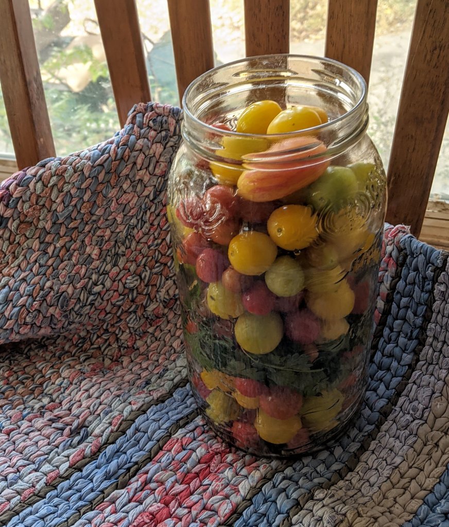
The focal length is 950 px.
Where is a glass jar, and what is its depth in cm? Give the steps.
Pixel: (277, 247)
Opposite edges: (277, 55), (277, 453)
Size in the image = 453 − 55 = 398 px
Actual size ≈ 19.1 cm
Depth = focal length × actual size / size in the image = 950 × 19.1 / 398 = 45.6 cm
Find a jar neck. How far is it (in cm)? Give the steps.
Pixel: (281, 89)
Opposite edges: (185, 110), (365, 101)
Size in the image = √((365 − 185)² + (110 − 101)²) = 180 px
Actual size ≈ 9.3 cm
Depth = focal length × actual size / size in the image = 950 × 9.3 / 180 = 49.1 cm
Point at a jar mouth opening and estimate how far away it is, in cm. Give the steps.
Pixel: (278, 72)
Opposite edges: (184, 94), (365, 84)
Size in the image = √((365 − 184)² + (94 − 84)²) = 181 px
Actual size ≈ 9.2 cm
Depth = focal length × actual size / size in the image = 950 × 9.2 / 181 = 48.3 cm
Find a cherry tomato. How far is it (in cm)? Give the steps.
Pixel: (283, 170)
Opposite edges: (238, 193), (326, 147)
Size in the image = √((326 − 238)² + (193 − 147)²) = 99 px
Actual size ≈ 4.4 cm
Depth = focal length × actual size / size in the image = 950 × 4.4 / 99 = 42.2 cm
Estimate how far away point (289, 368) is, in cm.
46.0
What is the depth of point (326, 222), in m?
0.430
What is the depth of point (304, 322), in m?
0.443
